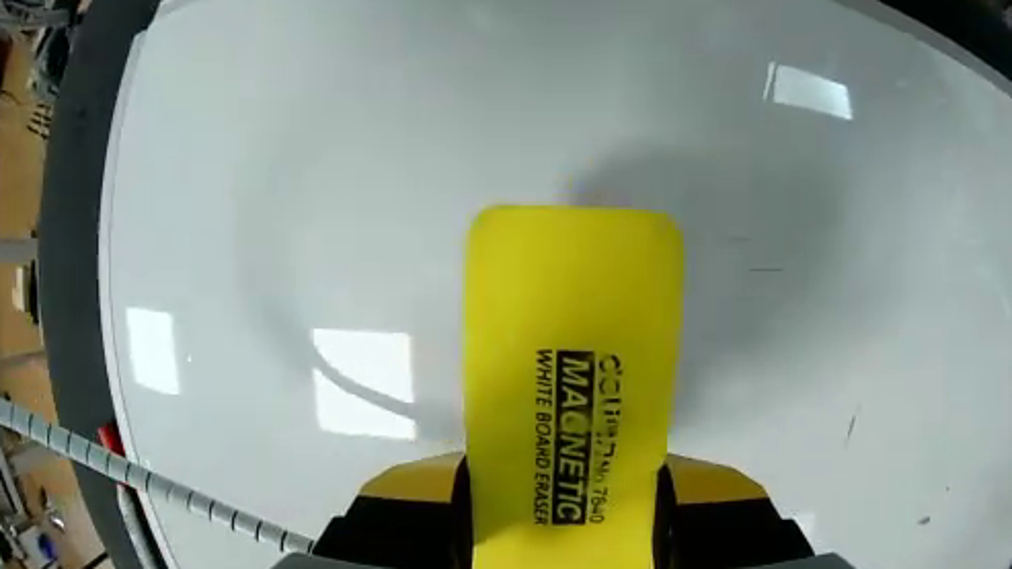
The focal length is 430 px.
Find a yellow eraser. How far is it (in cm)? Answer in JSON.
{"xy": [573, 346], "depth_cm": 8.7}
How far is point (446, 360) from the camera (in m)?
0.170
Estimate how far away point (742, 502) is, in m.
0.073
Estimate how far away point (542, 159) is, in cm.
16.7
